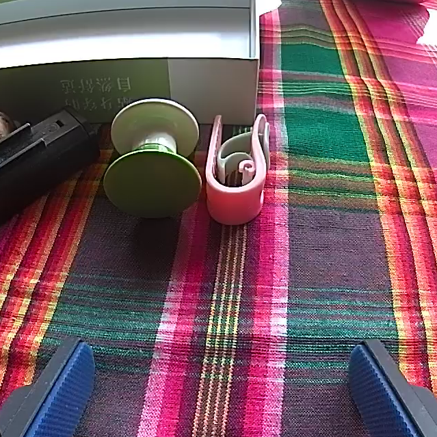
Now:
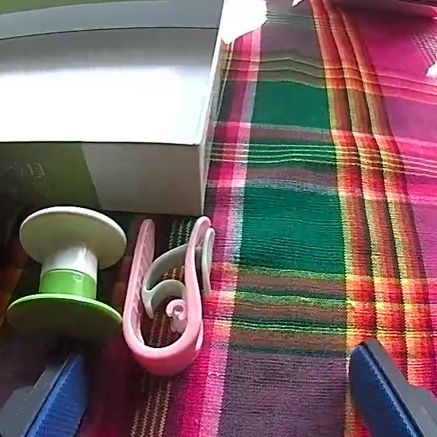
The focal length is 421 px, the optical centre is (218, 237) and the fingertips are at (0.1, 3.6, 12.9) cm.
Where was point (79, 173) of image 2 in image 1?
[161, 86]
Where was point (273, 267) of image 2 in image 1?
[314, 156]
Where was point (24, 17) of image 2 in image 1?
out of view
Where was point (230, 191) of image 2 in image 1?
[273, 110]
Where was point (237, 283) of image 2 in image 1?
[288, 165]
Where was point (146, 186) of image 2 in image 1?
[214, 96]
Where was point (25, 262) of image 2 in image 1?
[111, 157]
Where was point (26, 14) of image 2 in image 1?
out of view
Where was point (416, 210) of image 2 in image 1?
[417, 126]
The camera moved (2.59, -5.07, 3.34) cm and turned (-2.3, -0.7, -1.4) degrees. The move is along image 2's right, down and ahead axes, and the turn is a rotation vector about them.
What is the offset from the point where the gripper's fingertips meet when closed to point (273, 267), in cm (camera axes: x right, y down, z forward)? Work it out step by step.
In image 1: (314, 156)
Lens distortion: small
Corrected for the turn = (314, 156) rotated by (2.3, 0.7, 1.4) degrees = (322, 141)
Parallax in y = 141 - 267 = -126 px
Pixels from centre = 141 - 237 = -96 px
Depth = (focal length · move down - pixels from centre · move ahead) / parallax = (421 · (-5.07) - (-96) · 3.34) / (-126) = (-2134.47 - (-320.64)) / (-126) = -1813.83 / (-126) = 14.4 cm
Right of the camera = (x - centre x) · depth / focal length = (273 - 218) · 14.4 / 421 = 1.9 cm
Down from the camera = (y - centre y) · depth / focal length = (267 - 237) · 14.4 / 421 = 1.0 cm
From the fingertips = (right, down, depth) - fingertips = (1.9, 1.0, 14.4) - (0.1, 3.6, 12.9) = (1.8, -2.6, 1.5) cm
Would closing now pinch that exact spot? no
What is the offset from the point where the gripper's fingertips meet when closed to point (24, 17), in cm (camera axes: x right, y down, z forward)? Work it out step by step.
In image 1: out of view, so can't triangulate
Depth by eye ≈ 22.6 cm
Right of the camera ≈ -12.6 cm
Down from the camera ≈ -14.4 cm
From the fingertips = (right, down, depth) - fingertips = (-12.6, -14.4, 22.6) - (0.1, 3.6, 12.9) = (-12.7, -18.0, 9.7) cm
Would closing now pinch that exact spot? no
